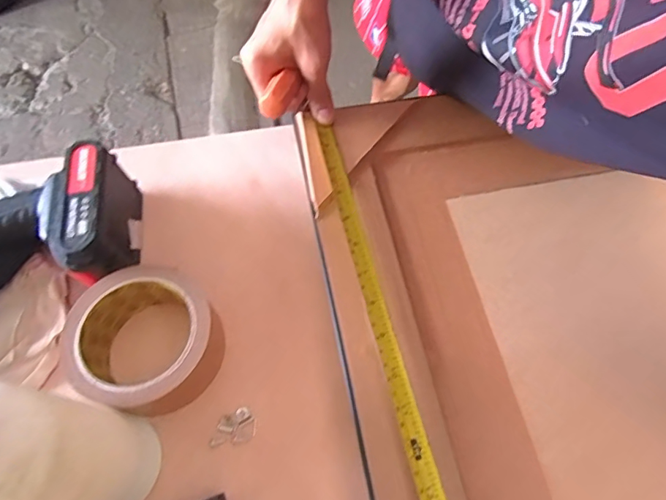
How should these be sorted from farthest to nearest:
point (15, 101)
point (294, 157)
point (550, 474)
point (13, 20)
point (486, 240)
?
point (13, 20), point (15, 101), point (294, 157), point (486, 240), point (550, 474)

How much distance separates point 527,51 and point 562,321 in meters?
0.197

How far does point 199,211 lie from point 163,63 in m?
1.476

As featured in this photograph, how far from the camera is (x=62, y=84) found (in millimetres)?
1627

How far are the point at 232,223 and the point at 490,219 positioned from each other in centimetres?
23.0

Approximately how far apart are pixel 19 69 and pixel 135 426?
1815 millimetres

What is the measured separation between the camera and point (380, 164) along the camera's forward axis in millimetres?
411

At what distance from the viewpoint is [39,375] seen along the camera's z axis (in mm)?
363

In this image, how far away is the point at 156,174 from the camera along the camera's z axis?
1.454 ft

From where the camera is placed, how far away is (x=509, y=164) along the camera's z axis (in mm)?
415

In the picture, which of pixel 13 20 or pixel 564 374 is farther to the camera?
pixel 13 20

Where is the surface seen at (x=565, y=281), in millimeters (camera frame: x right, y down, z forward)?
(186, 25, 358)

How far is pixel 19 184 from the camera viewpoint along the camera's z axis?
435 mm

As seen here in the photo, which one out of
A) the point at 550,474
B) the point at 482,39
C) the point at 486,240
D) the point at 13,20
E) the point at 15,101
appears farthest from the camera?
the point at 13,20

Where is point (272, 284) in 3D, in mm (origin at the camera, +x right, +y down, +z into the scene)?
(-51, 29, 397)

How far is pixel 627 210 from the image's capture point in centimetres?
38.0

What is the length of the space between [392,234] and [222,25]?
166.5cm

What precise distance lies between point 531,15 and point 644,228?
0.202 metres

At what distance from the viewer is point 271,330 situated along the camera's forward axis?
37.7 centimetres

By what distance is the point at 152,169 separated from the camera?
1.457 feet

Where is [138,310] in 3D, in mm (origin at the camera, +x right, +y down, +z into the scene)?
(-158, 49, 385)

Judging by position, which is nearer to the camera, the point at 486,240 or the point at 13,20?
the point at 486,240
